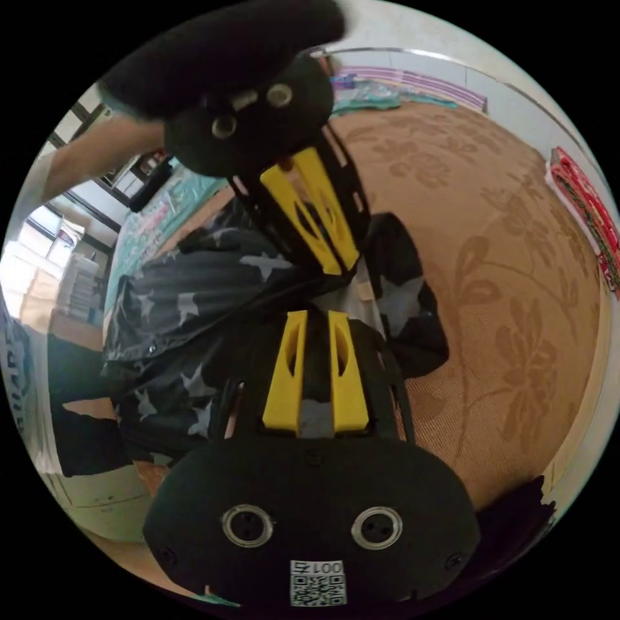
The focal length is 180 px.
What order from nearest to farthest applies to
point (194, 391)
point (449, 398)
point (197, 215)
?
point (449, 398), point (194, 391), point (197, 215)

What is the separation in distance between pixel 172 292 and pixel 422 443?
1.905 feet

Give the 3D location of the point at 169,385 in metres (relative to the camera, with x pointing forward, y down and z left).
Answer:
(0.305, 0.149, 0.309)

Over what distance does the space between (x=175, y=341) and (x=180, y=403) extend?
0.131m

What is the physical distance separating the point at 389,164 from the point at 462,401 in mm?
523

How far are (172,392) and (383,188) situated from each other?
24.56 inches

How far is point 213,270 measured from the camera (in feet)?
1.113

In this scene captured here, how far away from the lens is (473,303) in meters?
0.218

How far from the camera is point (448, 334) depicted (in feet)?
0.720

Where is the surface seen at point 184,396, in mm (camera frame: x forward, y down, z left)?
(291, 158, 256)

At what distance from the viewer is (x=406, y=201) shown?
0.294 metres

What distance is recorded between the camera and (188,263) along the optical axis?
0.370m

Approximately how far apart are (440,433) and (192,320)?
0.481 metres

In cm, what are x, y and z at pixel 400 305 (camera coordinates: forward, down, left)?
(22.8, -1.5, -11.9)

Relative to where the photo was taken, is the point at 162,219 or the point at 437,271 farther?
the point at 162,219

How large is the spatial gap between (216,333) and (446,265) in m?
0.415

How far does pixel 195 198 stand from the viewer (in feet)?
1.619

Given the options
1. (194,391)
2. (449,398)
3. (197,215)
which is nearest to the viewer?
(449,398)

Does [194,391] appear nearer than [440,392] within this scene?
No

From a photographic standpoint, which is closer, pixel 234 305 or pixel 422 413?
pixel 422 413

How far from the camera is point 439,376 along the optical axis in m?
0.209

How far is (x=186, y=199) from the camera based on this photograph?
514 millimetres

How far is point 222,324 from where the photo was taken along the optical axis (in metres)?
0.304
